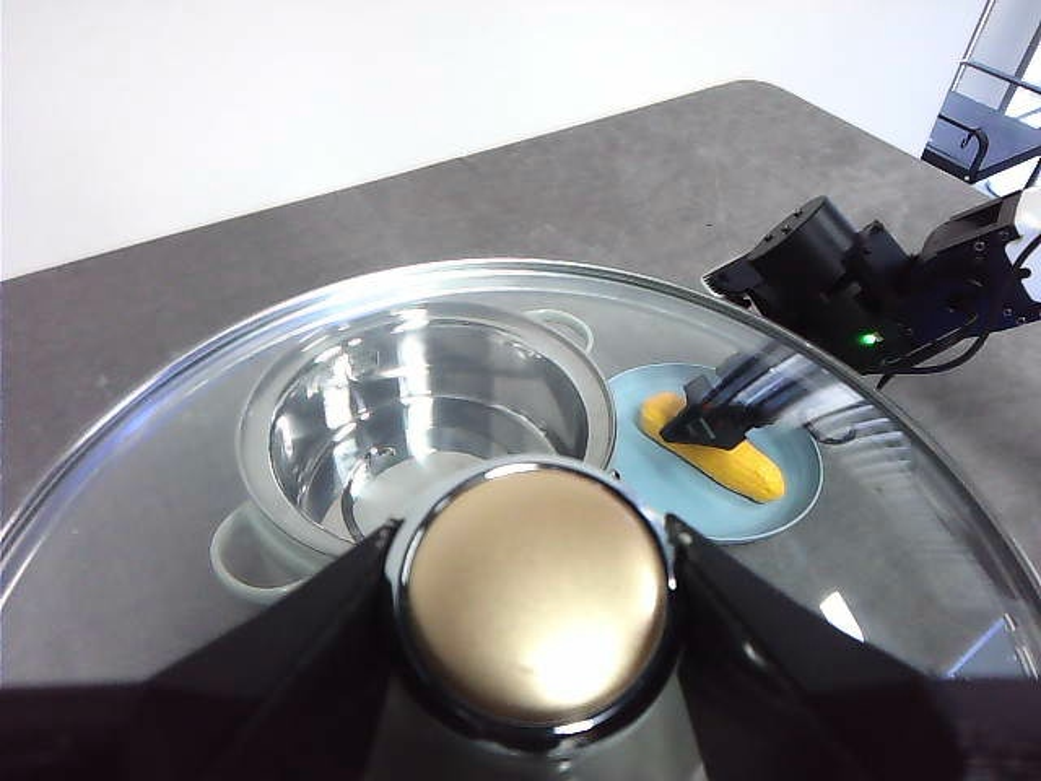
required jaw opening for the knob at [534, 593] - 39mm
